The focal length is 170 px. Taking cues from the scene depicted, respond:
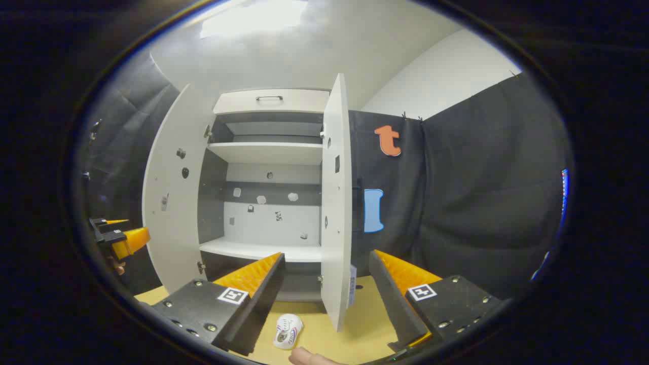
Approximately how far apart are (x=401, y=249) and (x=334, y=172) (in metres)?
0.919

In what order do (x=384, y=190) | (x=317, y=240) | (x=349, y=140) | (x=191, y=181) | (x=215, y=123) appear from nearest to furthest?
(x=349, y=140), (x=191, y=181), (x=215, y=123), (x=317, y=240), (x=384, y=190)

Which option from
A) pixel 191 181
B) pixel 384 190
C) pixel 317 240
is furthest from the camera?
pixel 384 190

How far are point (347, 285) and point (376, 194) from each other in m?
0.790

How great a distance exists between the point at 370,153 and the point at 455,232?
0.811 metres

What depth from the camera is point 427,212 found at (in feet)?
3.087

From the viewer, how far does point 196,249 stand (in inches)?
15.71

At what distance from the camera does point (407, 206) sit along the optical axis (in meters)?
0.964

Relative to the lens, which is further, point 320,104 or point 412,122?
point 412,122

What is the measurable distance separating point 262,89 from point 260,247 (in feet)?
2.664

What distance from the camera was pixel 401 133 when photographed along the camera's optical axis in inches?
44.40

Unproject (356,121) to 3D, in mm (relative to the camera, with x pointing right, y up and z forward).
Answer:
(238, 550, 1117)

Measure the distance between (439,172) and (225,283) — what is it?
120.6cm

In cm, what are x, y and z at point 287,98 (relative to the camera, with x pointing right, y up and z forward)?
(-16.7, 44.0, 60.7)

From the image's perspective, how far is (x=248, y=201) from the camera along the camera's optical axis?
74.6 centimetres

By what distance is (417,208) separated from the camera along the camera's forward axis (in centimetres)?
99.1

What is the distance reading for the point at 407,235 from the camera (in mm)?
956

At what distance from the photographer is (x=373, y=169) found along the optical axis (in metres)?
1.012

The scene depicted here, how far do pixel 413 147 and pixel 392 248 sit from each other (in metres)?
0.847

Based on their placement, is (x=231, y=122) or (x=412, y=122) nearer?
(x=231, y=122)

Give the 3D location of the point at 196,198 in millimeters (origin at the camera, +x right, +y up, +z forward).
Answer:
(-470, -52, 458)

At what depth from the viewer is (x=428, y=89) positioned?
1.131 meters

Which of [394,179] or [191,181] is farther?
[394,179]
